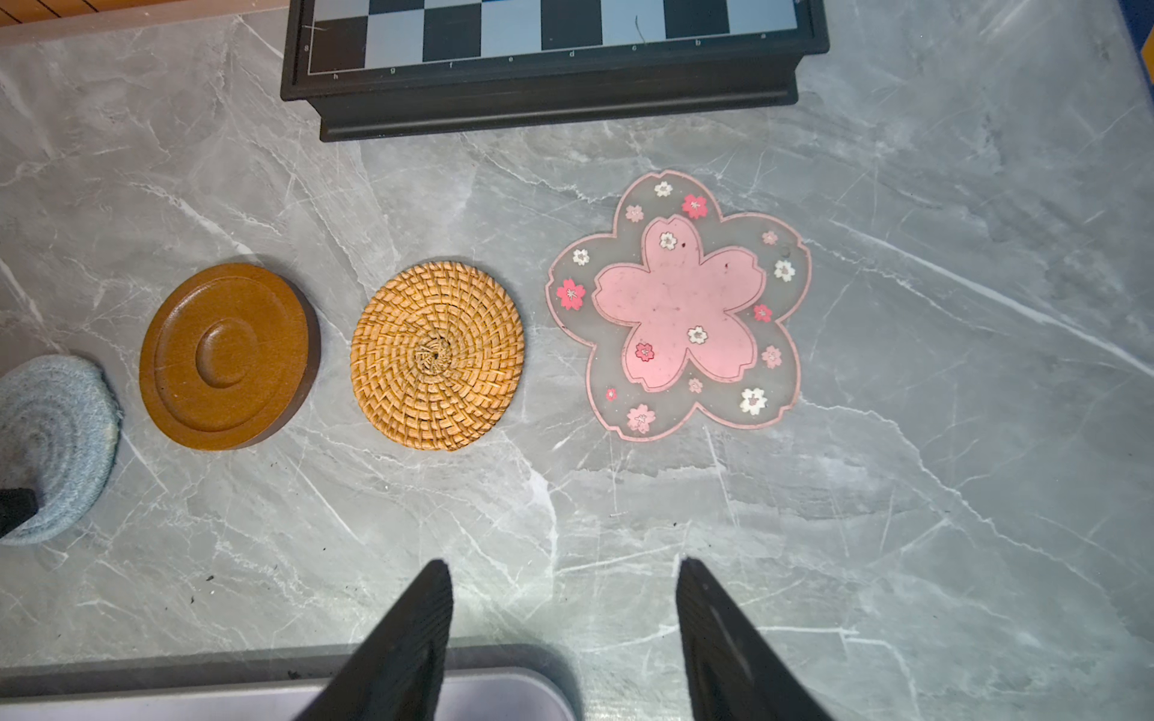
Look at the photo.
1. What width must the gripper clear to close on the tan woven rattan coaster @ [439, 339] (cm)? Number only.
10.6
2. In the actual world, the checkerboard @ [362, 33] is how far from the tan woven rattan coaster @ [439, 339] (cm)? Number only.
18.1
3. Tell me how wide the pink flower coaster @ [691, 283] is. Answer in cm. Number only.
14.9
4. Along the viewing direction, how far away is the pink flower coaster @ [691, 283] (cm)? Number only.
24.1
